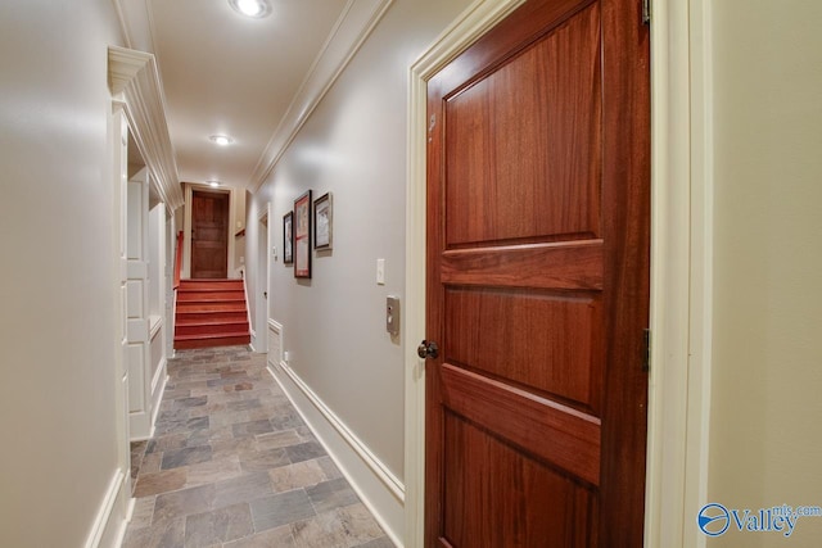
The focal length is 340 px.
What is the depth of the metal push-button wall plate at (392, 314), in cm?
156.8
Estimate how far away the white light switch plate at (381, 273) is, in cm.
168.9
